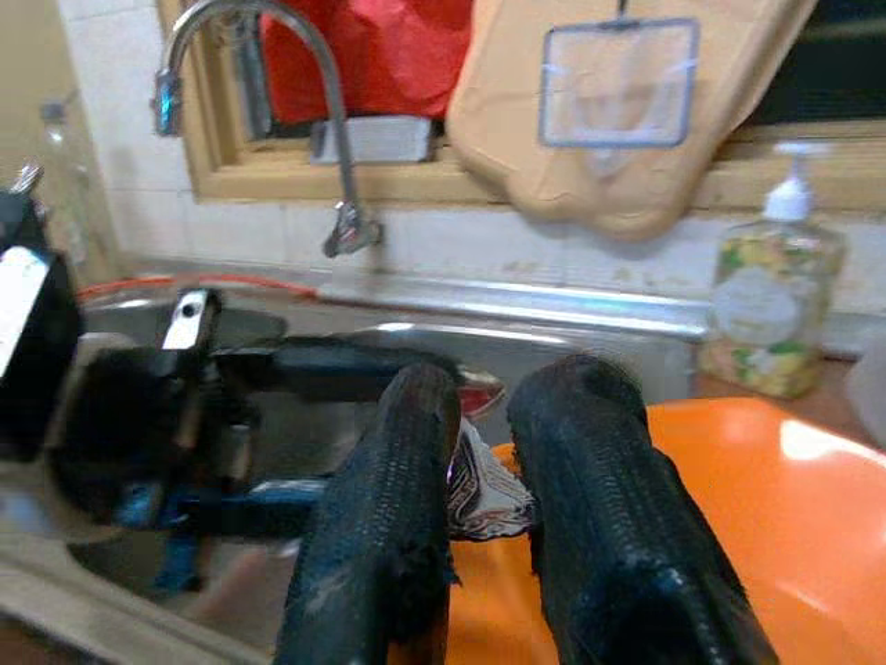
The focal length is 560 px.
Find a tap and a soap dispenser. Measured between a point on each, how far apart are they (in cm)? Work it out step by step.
Tap: at (355, 232), depth ≈ 63.8 cm
Soap dispenser: at (780, 266), depth ≈ 39.7 cm
Offset in the image plane ≈ 34.9 cm
Depth offset = 63.8 - 39.7 = 24.1 cm
Total distance = sqrt(offset in the image plane^2 + depth offset^2) = sqrt(34.9^2 + 24.1^2) = 42.4 cm
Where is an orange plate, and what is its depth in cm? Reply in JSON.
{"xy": [789, 492], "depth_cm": 25.1}
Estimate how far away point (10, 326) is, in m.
0.119
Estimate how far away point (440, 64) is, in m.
0.621
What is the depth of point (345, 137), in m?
0.629
